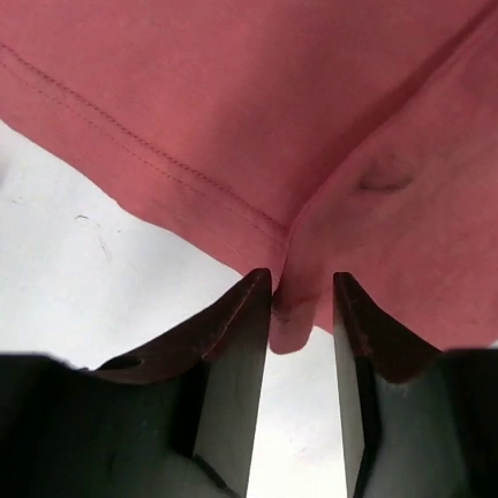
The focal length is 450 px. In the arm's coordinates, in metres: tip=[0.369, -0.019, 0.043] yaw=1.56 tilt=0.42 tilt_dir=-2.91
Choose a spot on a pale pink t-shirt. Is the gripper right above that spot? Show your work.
Pale pink t-shirt: pixel (450, 123)
Where the gripper would land: (306, 261)
Error right in the picture ~ 0.043 m
Error up in the picture ~ 0.049 m
Picture right, in the arm's axes = (cos(yaw), sin(yaw)) = (cos(1.56), sin(1.56)) = (0.011, 1.000)
Picture up, in the arm's axes = (-sin(yaw), cos(yaw)) = (-1.000, 0.011)
Move = error right * picture right + error up * picture up = 0.043 * (0.011, 1.000) + 0.049 * (-1.000, 0.011) = (-0.049, 0.044) m
Target = tip + move = (0.369, -0.019) + (-0.049, 0.044) = (0.320, 0.025) m
Length of the move = sqrt((-0.049)**2 + 0.044**2) = 0.066 m
Lined up (within 0.02 m)? 0.066 >= 0.02, so no
